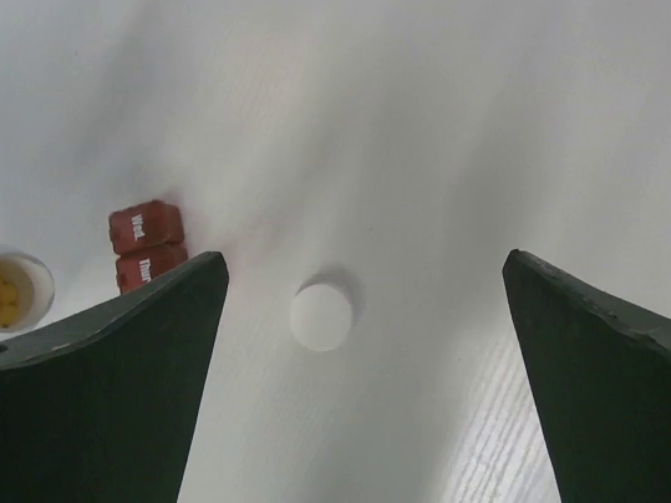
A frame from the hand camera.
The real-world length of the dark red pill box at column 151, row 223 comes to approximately 4 cm.
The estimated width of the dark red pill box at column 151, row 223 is 3 cm.
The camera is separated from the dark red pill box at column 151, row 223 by 30 cm.
